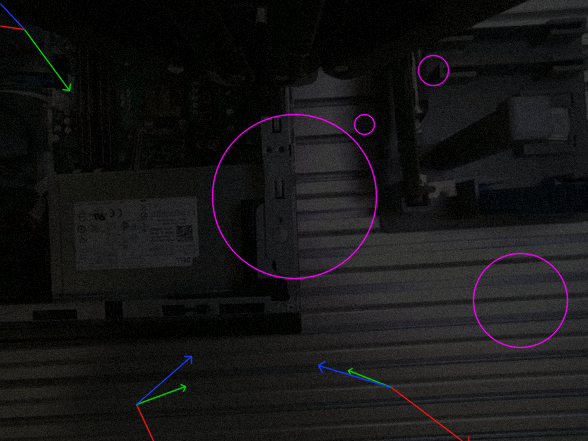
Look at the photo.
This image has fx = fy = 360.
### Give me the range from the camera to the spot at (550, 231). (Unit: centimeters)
37.6 centimeters.

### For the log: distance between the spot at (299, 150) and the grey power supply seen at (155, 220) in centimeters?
19.3 centimeters.

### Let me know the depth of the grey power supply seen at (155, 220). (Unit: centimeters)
22.3 centimeters.

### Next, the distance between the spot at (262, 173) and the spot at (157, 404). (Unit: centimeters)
29.2 centimeters.

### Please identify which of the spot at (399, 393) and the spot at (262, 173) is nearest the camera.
The spot at (262, 173).

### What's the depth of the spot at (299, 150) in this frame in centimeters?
37.9 centimeters.

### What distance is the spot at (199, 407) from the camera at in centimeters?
37.1 centimeters.

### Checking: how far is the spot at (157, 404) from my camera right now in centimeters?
37.1 centimeters.

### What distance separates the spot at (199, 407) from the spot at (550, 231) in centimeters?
40.9 centimeters.

